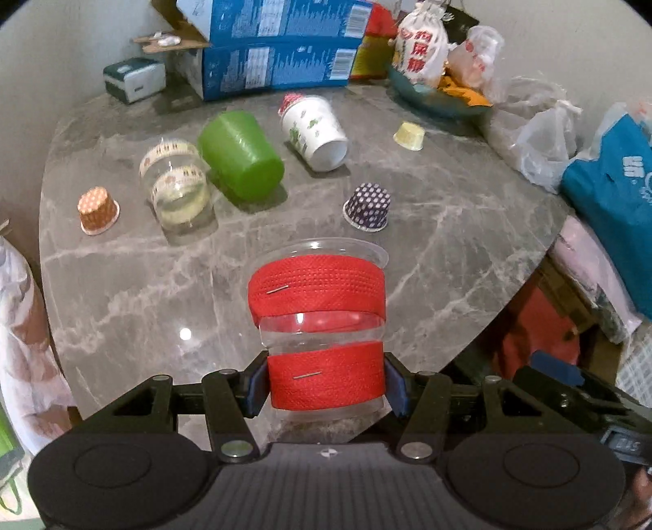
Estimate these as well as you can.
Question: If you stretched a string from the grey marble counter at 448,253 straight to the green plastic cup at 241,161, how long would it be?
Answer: 23.0 cm

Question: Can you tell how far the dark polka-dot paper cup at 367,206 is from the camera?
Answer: 27.9 cm

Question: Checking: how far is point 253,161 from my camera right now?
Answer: 25.0 cm

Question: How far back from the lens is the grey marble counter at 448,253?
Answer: 30.8 cm

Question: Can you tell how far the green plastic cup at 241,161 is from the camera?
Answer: 25.0 cm

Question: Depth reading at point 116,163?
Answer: 29.2 cm

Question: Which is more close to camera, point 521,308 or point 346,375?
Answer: point 346,375

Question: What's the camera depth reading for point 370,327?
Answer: 12.7 cm

